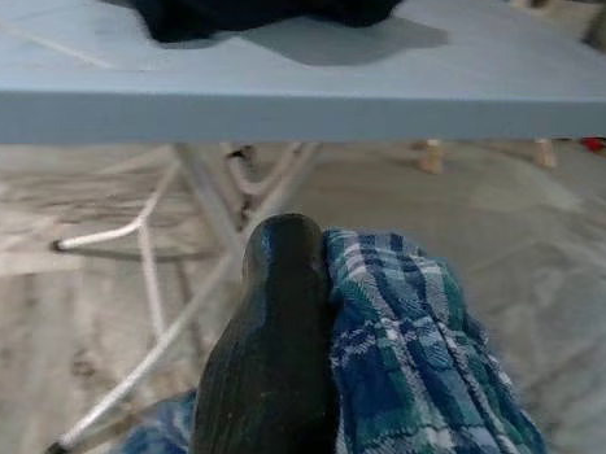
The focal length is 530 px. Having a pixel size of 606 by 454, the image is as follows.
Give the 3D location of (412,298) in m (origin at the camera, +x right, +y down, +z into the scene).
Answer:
(0.015, 0.010, 0.073)

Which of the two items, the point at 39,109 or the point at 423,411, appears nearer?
the point at 423,411

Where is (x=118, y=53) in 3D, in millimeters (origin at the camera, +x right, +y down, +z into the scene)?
(-142, -134, 397)

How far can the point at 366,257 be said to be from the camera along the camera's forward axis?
0.264ft

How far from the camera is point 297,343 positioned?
0.066 meters

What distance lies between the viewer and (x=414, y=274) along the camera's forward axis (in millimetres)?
78

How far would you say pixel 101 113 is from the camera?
1.158 ft

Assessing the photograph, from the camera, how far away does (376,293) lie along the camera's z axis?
7.3cm

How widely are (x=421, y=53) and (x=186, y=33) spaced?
0.247m

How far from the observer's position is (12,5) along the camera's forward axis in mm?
429

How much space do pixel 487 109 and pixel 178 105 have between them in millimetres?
280

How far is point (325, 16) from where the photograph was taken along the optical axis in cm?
53.9

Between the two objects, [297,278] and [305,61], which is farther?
[305,61]

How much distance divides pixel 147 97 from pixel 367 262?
31.9 cm

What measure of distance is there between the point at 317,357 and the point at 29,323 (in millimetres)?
1077

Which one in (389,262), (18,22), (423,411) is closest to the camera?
(423,411)

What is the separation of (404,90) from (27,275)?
36.73 inches

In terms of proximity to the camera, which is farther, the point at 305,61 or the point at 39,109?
the point at 305,61

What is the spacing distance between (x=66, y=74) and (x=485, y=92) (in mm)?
360

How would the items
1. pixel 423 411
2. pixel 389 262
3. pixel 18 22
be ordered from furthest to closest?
pixel 18 22 → pixel 389 262 → pixel 423 411

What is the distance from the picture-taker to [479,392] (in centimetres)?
6.3

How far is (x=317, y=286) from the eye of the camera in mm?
79

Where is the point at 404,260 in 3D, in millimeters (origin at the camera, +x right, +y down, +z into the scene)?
(15, 5, 81)
